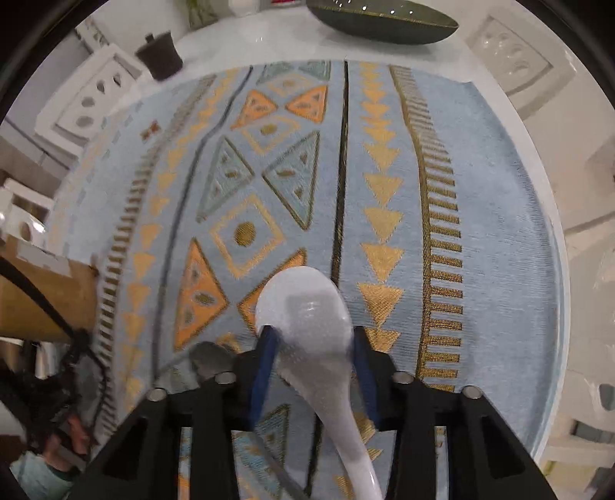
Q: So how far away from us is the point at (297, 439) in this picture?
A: It's about 13.4 cm away.
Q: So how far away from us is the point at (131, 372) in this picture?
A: It's about 15.6 cm away.
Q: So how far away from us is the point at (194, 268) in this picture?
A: It's about 16.8 cm away.
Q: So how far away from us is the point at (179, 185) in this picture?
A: It's about 18.7 cm away.
